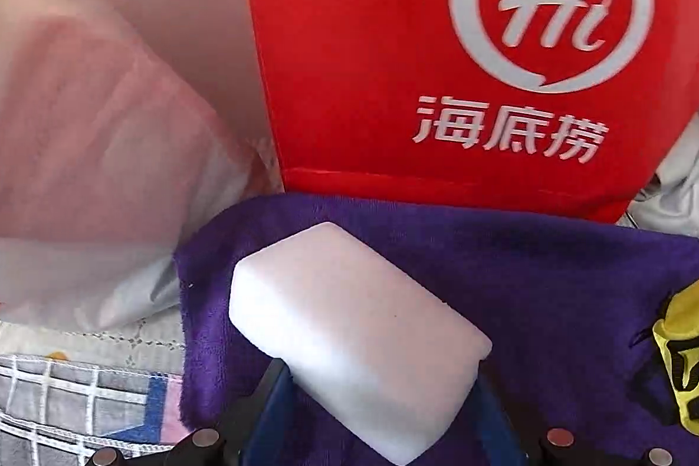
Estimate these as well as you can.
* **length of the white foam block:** 8 cm
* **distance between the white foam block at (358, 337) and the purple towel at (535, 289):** 14 cm
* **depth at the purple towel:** 21 cm
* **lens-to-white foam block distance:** 11 cm
